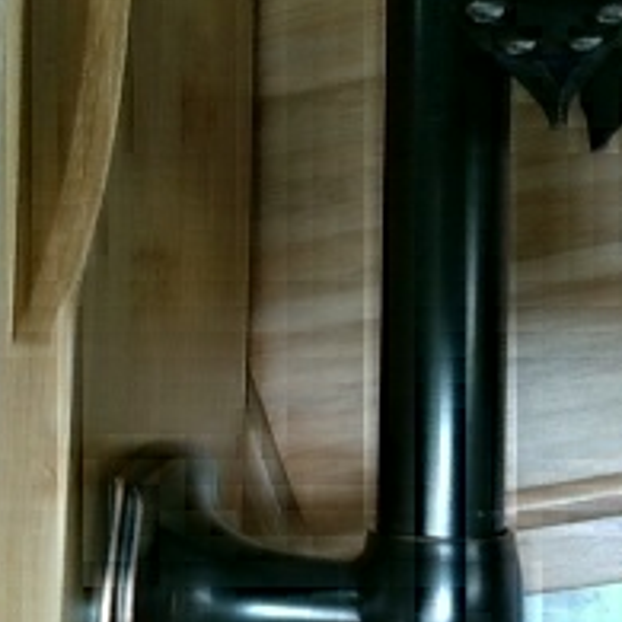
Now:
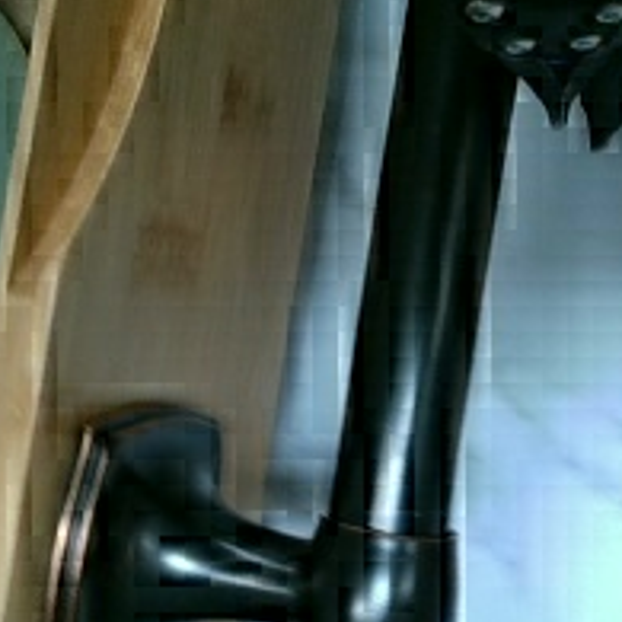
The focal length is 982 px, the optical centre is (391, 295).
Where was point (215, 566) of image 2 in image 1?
moved
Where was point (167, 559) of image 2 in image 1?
moved
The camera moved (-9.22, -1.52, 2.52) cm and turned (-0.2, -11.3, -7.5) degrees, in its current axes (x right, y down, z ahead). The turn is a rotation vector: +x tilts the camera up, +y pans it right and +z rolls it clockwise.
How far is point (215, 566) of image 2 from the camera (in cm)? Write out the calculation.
In image 1: it moved, so can't triangulate
Estimated depth: about 14.4 cm
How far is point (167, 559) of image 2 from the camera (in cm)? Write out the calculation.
In image 1: it moved, so can't triangulate
Estimated depth: about 14.4 cm
